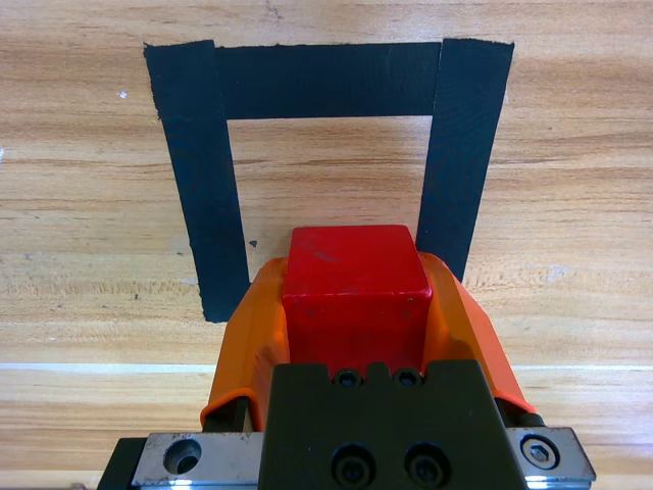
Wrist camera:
The red cube at [354, 291] sits deeper in the scene than the spot at [344, 400], by 47 mm.
Seen from the camera, the spot at [336, 32] lies at a depth of 108 mm.
The additional distance from the camera to the tape square at [206, 184], beyond the spot at [170, 51], is 22 mm.
Measured from the camera, the spot at [569, 21] is 106 mm away.
The distance from the camera to the spot at [222, 267] is 151 mm.
